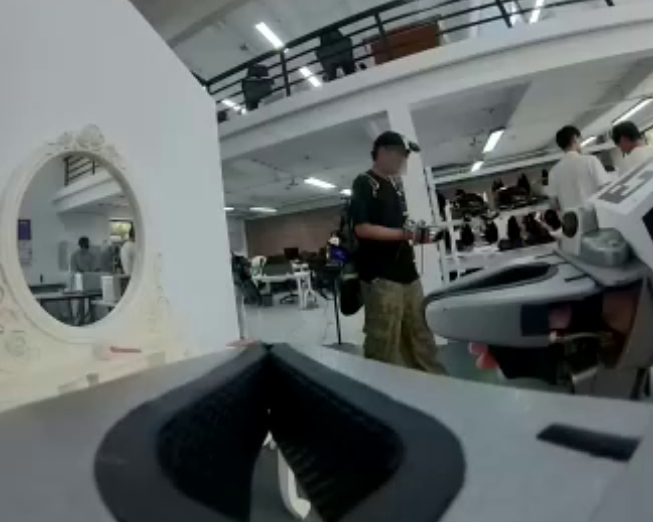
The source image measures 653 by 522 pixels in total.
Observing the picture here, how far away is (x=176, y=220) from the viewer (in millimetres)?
1194

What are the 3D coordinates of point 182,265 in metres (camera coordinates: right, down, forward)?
(-0.613, 0.033, 1.222)

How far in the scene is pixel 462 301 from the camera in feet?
0.623

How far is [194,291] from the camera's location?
4.221 feet

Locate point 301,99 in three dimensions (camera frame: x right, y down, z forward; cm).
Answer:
(-23.5, -182.1, 313.8)

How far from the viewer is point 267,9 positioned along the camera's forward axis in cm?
358.2

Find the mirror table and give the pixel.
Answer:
[67,359]

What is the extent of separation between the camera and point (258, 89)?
11.540ft

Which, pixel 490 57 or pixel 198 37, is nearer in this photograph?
pixel 490 57

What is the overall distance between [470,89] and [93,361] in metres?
3.413

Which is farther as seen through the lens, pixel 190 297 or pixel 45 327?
pixel 190 297

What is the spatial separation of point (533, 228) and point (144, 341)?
420.9 centimetres

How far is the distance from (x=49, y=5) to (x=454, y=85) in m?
3.153

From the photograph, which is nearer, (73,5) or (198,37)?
(73,5)

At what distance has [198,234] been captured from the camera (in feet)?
4.394

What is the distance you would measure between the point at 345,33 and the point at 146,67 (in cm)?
324.9

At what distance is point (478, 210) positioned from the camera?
2878mm

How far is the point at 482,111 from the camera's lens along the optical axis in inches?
148.40
